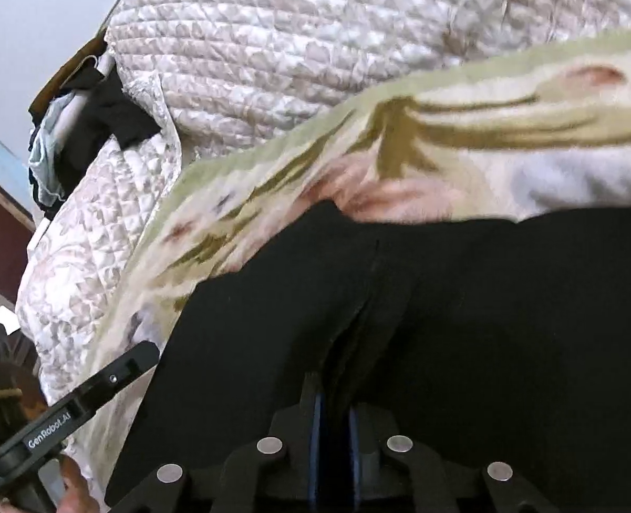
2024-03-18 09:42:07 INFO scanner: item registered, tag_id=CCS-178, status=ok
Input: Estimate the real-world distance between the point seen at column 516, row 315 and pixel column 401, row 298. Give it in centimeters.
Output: 4.8 centimetres
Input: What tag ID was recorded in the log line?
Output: The recorded tag ID was CCS-178.
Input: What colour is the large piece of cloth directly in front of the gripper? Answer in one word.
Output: Black
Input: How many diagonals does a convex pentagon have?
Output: A convex pentagon has five diagonals.
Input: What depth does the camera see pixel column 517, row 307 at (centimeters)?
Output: 10.0 centimetres
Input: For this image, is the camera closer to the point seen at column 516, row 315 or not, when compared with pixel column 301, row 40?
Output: yes
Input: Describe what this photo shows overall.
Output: A gripper is positioned over a piece of dark cloth spread on a patterned blanket. Around the blanket is a pale quilted cover, and a pile of clothes or fabric sits at the upper left. Part of a hand and another device can be seen at the lower left.
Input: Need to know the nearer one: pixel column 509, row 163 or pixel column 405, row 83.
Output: pixel column 509, row 163
